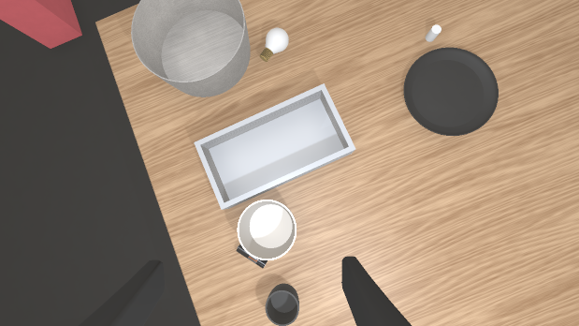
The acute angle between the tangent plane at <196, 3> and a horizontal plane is 85 degrees.
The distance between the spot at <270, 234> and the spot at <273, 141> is 15cm.
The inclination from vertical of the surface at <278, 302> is 89 degrees.
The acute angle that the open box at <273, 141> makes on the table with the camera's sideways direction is 24 degrees.
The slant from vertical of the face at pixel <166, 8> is 5 degrees.
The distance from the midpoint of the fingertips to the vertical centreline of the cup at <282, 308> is 12cm.
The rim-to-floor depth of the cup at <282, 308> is 4cm.
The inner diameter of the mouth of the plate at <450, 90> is 14cm.
